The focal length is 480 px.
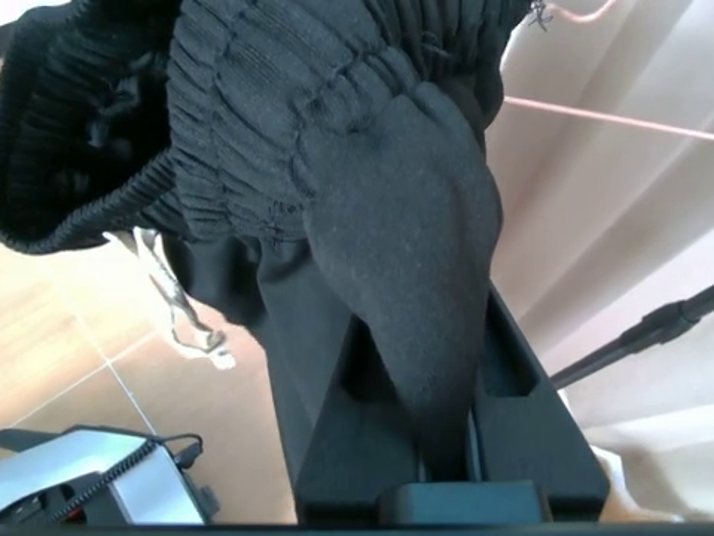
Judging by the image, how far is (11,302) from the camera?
119.7 cm

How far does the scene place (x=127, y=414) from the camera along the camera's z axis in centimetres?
110.4

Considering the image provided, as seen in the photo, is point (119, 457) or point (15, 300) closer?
point (119, 457)

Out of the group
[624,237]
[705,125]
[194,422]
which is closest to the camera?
[705,125]

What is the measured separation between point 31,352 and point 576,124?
4.108ft

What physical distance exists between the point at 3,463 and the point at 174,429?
325 millimetres

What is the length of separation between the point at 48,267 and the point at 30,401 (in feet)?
1.112

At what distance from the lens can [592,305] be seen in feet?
2.793

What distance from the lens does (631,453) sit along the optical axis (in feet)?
3.468

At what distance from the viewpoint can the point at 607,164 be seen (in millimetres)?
689

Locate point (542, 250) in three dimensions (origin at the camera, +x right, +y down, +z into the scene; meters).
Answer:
(0.363, -0.034, 0.917)

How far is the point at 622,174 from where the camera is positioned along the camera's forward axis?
2.303 feet

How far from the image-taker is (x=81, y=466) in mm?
833

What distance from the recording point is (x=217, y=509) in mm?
988

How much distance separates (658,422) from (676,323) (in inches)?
23.24

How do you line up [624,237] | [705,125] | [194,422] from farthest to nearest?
1. [194,422]
2. [624,237]
3. [705,125]

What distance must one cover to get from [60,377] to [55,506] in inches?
15.13

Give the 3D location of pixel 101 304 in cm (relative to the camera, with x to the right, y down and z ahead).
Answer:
(-63.1, 9.0, 121.5)

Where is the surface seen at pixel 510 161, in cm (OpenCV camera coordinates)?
(28.4, -19.6, 86.4)

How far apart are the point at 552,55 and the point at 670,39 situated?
17.6cm

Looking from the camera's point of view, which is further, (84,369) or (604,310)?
(84,369)

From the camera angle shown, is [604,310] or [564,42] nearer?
[564,42]

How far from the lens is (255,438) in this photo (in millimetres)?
1105
